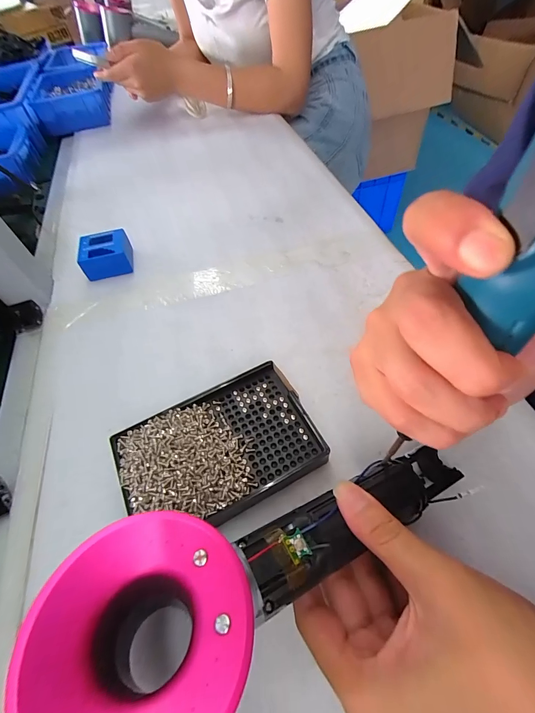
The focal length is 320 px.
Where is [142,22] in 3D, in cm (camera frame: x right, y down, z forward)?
(-33.0, -88.4, 83.7)

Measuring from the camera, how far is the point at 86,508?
0.233m

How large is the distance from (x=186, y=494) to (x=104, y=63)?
682 mm

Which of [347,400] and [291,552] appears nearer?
[291,552]

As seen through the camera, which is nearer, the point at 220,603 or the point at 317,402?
the point at 220,603

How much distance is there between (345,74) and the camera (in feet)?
2.197

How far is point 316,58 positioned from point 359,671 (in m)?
0.936

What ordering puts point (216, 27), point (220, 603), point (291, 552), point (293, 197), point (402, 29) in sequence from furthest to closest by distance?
point (402, 29)
point (216, 27)
point (293, 197)
point (291, 552)
point (220, 603)

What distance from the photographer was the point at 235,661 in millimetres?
109

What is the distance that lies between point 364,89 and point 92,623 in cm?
94.5

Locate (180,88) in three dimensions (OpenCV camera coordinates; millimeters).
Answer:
(-158, -490, 577)

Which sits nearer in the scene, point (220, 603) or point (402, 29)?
point (220, 603)

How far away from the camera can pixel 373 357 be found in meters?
0.154

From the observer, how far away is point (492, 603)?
12.4cm

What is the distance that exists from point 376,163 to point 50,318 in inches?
44.87

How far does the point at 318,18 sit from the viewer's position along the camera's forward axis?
0.658 metres

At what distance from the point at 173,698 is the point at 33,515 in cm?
18.6

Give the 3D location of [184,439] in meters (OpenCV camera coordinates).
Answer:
(-0.060, 0.060, 0.230)

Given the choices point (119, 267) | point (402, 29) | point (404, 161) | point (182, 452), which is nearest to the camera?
point (182, 452)

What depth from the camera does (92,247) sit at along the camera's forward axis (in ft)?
1.175

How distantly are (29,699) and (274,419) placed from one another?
0.177 meters

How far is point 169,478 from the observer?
0.692 ft

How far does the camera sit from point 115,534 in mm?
131
